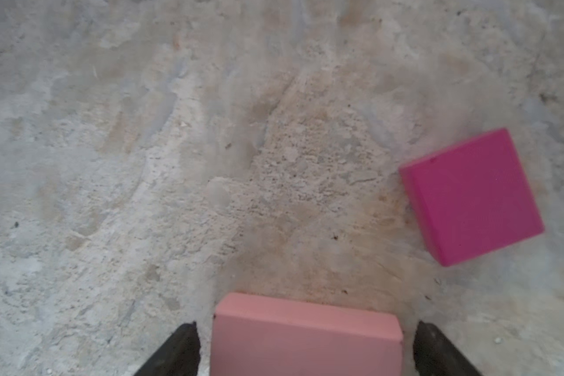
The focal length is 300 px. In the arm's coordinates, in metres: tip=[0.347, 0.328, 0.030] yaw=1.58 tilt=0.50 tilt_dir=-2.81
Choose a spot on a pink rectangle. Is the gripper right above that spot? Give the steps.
Pink rectangle: pixel (304, 354)
Spot straight below the gripper: (302, 341)
Offset right in the picture ≈ 0.001 m
Offset up in the picture ≈ -0.002 m
Picture right, in the arm's axes = (cos(yaw), sin(yaw)) = (cos(1.58), sin(1.58)) = (-0.009, 1.000)
Picture up, in the arm's axes = (-sin(yaw), cos(yaw)) = (-1.000, -0.009)
Move = offset right × picture right + offset up × picture up = 0.001 × (-0.009, 1.000) + (-0.002) × (-1.000, -0.009) = (0.002, 0.001) m
Goal = tip + move = (0.347, 0.328) + (0.002, 0.001) = (0.349, 0.329) m
Distance to move = √(0.002² + 0.001²) = 0.002 m
Lined up (within 0.02 m)? 0.002 < 0.02, so yes
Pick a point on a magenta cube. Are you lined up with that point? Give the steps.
Magenta cube: pixel (472, 196)
Spot straight below the gripper: (302, 341)
Offset right in the picture ≈ 0.049 m
Offset up in the picture ≈ 0.044 m
Picture right, in the arm's axes = (cos(yaw), sin(yaw)) = (cos(1.58), sin(1.58)) = (-0.009, 1.000)
Picture up, in the arm's axes = (-sin(yaw), cos(yaw)) = (-1.000, -0.009)
Move = offset right × picture right + offset up × picture up = 0.049 × (-0.009, 1.000) + 0.044 × (-1.000, -0.009) = (-0.044, 0.049) m
Goal = tip + move = (0.347, 0.328) + (-0.044, 0.049) = (0.303, 0.377) m
Distance to move = √((-0.044)² + 0.049²) = 0.066 m
Lined up (within 0.02 m)? 0.066 ≥ 0.02, so no
